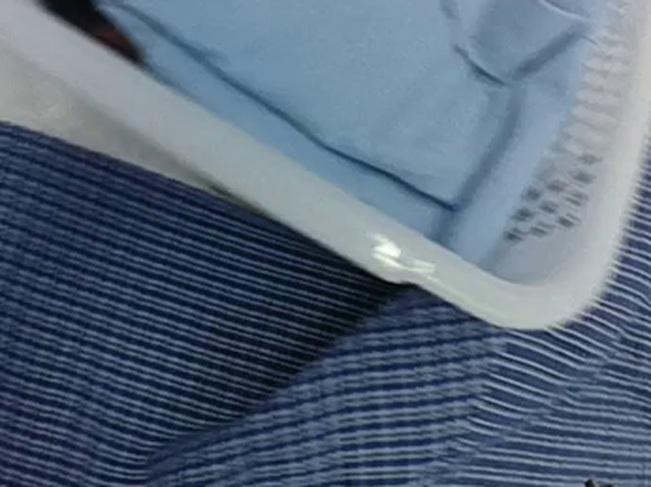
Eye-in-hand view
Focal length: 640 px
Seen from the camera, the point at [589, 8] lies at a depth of 0.263 meters.
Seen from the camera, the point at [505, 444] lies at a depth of 0.270 meters.
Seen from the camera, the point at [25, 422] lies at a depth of 0.227 meters.
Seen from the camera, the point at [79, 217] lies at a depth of 0.254 meters.
